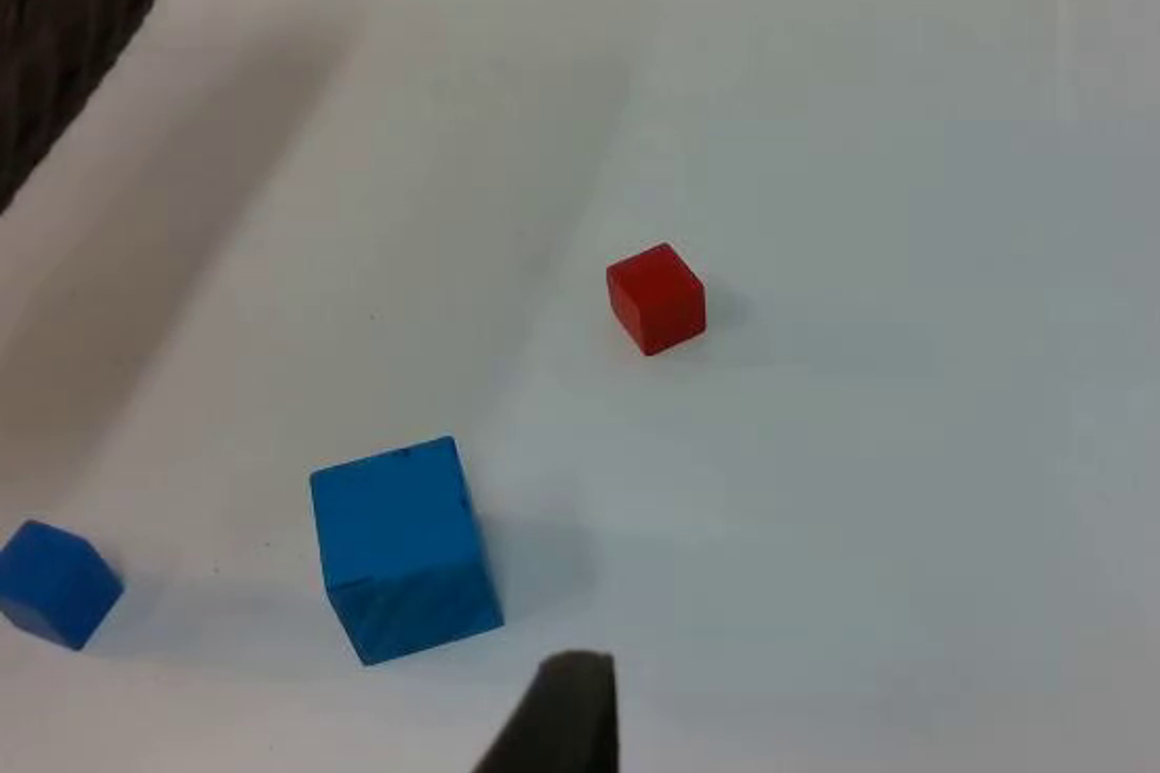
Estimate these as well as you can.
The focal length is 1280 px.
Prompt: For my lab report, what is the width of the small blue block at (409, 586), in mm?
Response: 48 millimeters

